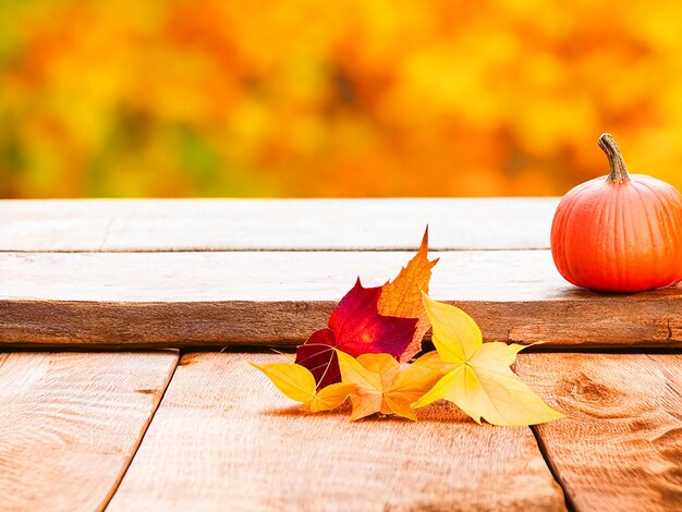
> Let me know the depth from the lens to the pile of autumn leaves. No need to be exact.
1012 mm
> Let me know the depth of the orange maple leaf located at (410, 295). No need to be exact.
1032 mm
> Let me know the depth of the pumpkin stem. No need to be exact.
1212 mm
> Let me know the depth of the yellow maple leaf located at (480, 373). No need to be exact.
969 mm
